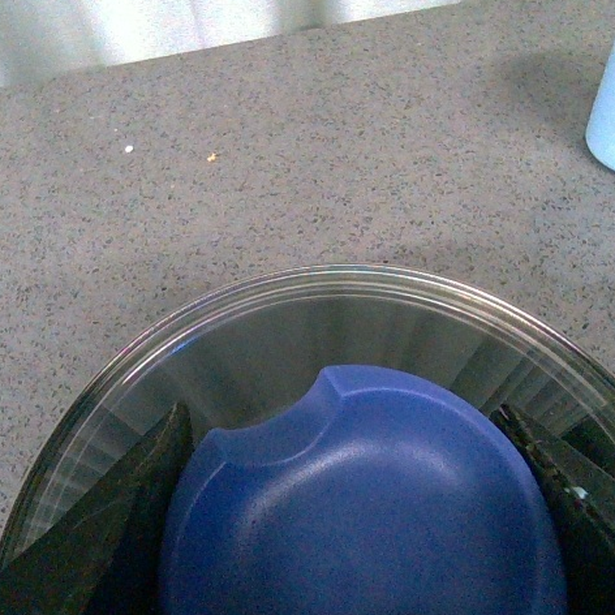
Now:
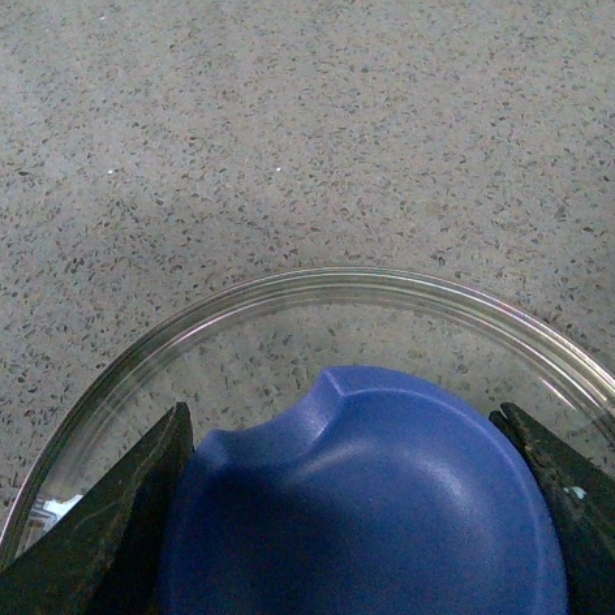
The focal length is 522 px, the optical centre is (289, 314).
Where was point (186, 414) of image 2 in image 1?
on the gripper
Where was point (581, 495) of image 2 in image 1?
on the gripper
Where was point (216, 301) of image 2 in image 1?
moved
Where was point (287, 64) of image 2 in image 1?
out of view
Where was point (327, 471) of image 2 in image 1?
moved
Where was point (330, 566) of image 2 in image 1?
moved
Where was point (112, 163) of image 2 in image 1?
out of view
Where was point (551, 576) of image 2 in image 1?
on the gripper
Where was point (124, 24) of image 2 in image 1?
out of view
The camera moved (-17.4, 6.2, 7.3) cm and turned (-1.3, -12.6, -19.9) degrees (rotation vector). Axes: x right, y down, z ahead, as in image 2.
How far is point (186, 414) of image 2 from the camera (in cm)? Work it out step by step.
In image 1: it moves with the camera, so can't triangulate
Depth ≈ 9.6 cm
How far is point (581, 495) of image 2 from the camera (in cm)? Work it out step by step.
In image 1: it moves with the camera, so can't triangulate
Depth ≈ 7.3 cm
